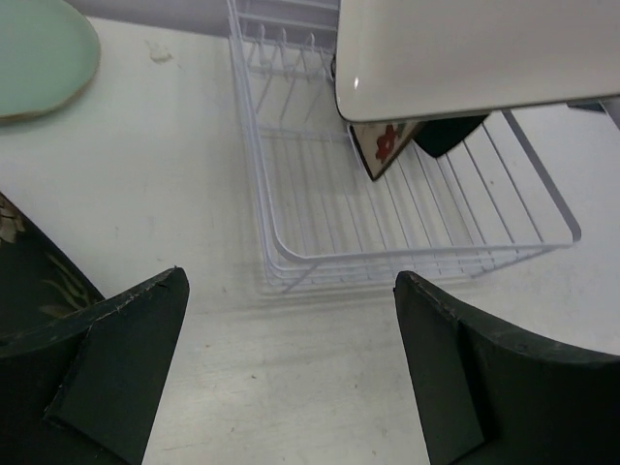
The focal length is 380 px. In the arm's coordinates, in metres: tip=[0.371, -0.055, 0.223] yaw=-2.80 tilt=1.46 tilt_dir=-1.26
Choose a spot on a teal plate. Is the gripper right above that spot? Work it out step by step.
Teal plate: at (50, 50)
Where the gripper would land: (220, 381)
Gap right in the picture ≈ -0.225 m
Gap up in the picture ≈ 0.314 m
Picture right, in the arm's axes = (cos(yaw), sin(yaw)) = (cos(-2.80), sin(-2.80)) = (-0.942, -0.335)
Picture up, in the arm's axes = (-sin(yaw), cos(yaw)) = (0.335, -0.942)
Move = gap right * picture right + gap up * picture up = -0.225 * (-0.942, -0.335) + 0.314 * (0.335, -0.942) = (0.317, -0.220) m
Target = tip + move = (0.371, -0.055) + (0.317, -0.220) = (0.688, -0.275) m
Length of the move = sqrt(0.317^2 + (-0.220)^2) = 0.386 m
Lined up (within 0.02 m)? 0.386 >= 0.02, so no
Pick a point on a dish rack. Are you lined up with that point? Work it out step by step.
Dish rack: at (477, 210)
Where the gripper would land: (220, 381)
Gap right in the picture ≈ 0.306 m
Gap up in the picture ≈ 0.235 m
Picture right, in the arm's axes = (cos(yaw), sin(yaw)) = (cos(-2.80), sin(-2.80)) = (-0.942, -0.335)
Picture up, in the arm's axes = (-sin(yaw), cos(yaw)) = (0.335, -0.942)
Move = gap right * picture right + gap up * picture up = 0.306 * (-0.942, -0.335) + 0.235 * (0.335, -0.942) = (-0.210, -0.324) m
Target = tip + move = (0.371, -0.055) + (-0.210, -0.324) = (0.161, -0.379) m
Length of the move = sqrt((-0.210)^2 + (-0.324)^2) = 0.386 m
Lined up (within 0.02 m)? 0.386 >= 0.02, so no
